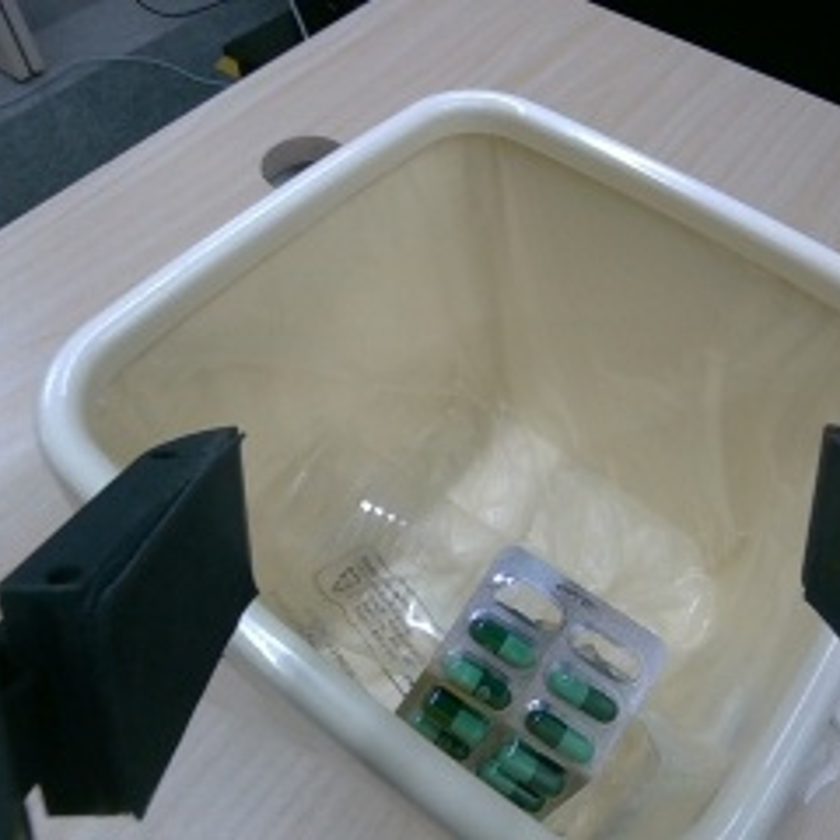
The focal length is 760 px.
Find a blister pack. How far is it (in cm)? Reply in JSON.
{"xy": [537, 680], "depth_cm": 20.4}
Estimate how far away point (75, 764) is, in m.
0.07
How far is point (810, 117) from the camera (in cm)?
45.9
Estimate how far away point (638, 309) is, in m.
0.23
